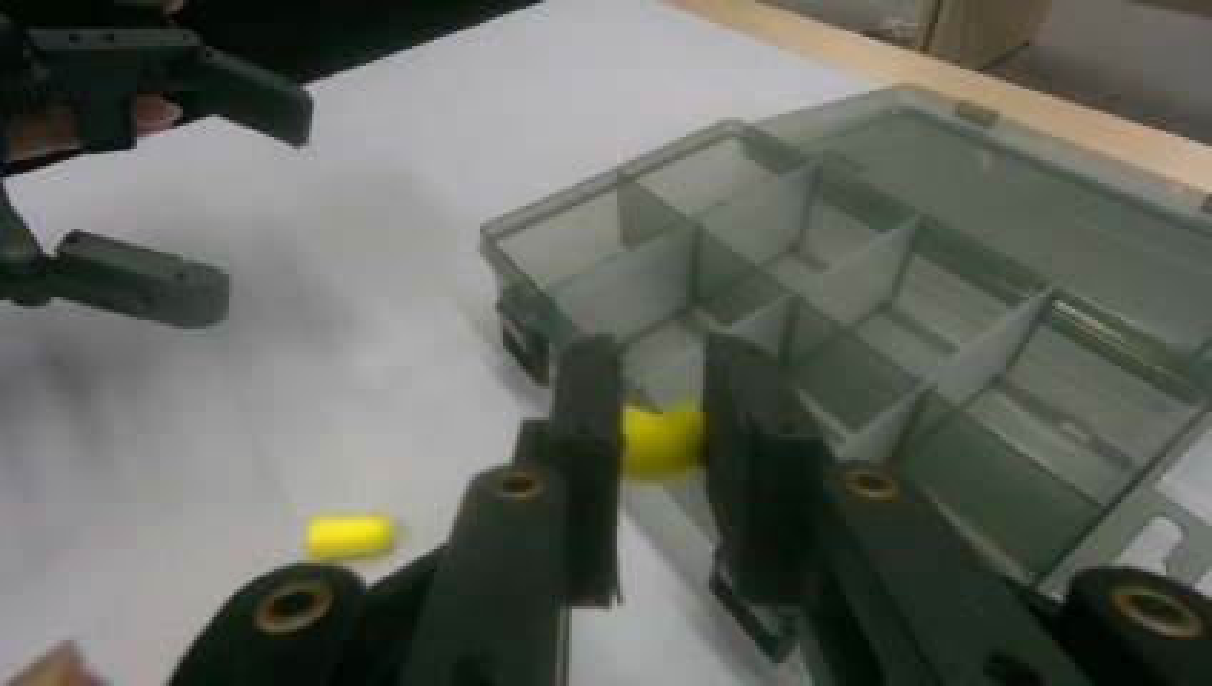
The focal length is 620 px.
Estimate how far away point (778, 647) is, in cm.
15.0
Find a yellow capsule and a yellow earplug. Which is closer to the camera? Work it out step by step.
Yellow capsule: pixel (341, 535), depth ≈ 18.6 cm
Yellow earplug: pixel (661, 453), depth ≈ 8.9 cm
Depths: 8.9 < 18.6
Closer to the camera: yellow earplug
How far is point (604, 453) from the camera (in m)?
0.07
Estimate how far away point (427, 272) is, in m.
0.29
